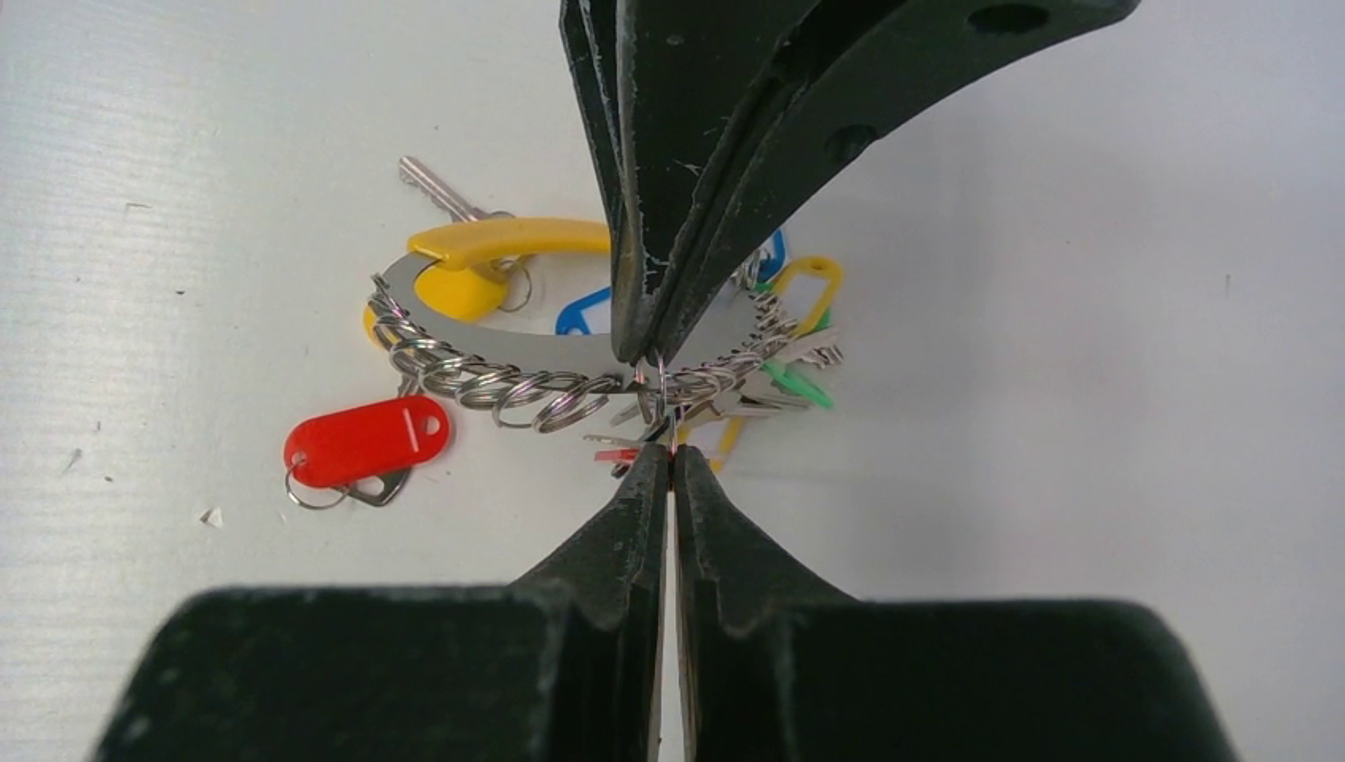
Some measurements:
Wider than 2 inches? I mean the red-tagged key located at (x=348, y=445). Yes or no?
No.

